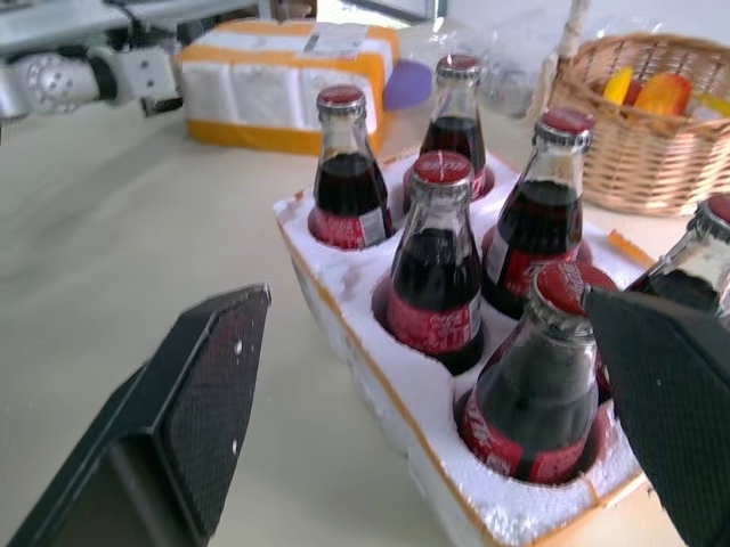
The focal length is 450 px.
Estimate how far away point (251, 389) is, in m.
0.088
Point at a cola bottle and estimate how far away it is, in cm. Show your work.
Location: (435, 299)
Endpoints: (426, 153), (436, 358)
Size in pixels = √((436 - 426)² + (358 - 153)²) = 205 px
Actual size ≈ 9.9 cm
Distance from the camera = focal length × actual size / size in pixels = 450 × 9.9 / 205 = 21.7 cm
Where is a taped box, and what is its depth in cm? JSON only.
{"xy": [483, 507], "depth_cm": 16.3}
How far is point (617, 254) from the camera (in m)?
0.243
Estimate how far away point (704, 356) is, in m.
0.065
